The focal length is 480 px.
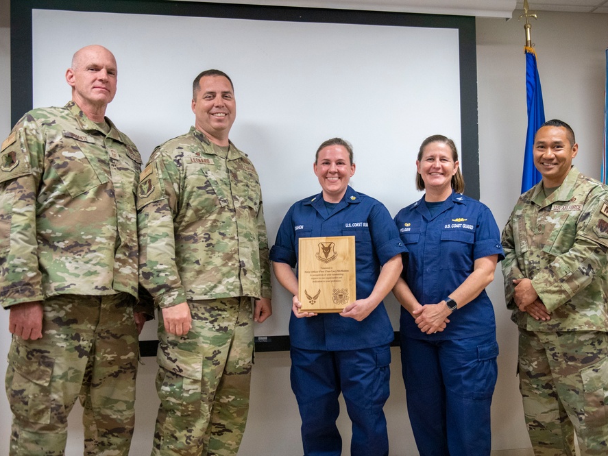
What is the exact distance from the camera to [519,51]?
3.09m

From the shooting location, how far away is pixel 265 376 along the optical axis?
2774mm

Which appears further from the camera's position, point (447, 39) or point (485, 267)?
point (447, 39)

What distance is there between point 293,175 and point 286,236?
445 millimetres

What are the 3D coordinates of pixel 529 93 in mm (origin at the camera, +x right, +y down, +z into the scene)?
(1375, -819, 2873)

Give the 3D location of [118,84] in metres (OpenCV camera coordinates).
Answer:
(-1.00, -0.77, 2.57)

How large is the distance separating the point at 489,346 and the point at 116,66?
2232 millimetres

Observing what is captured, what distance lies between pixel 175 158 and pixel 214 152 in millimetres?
189

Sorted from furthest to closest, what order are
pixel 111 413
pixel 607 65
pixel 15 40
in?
pixel 607 65 > pixel 15 40 > pixel 111 413

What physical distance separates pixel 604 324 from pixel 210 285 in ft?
5.95

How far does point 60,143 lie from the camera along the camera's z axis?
194 centimetres

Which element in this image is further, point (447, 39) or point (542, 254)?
point (447, 39)

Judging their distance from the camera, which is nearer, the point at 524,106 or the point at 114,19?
the point at 114,19

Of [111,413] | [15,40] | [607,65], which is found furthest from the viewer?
[607,65]

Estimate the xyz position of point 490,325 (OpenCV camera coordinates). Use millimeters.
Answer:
(894, 466, 2261)

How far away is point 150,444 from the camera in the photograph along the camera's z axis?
271 centimetres

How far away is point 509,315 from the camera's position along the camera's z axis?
2982mm

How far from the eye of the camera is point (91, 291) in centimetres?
187

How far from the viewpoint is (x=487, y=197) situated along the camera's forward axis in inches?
119

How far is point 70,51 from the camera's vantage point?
2532 mm

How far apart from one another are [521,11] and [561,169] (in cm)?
142

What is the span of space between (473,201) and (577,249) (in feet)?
1.68

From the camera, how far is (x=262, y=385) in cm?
278
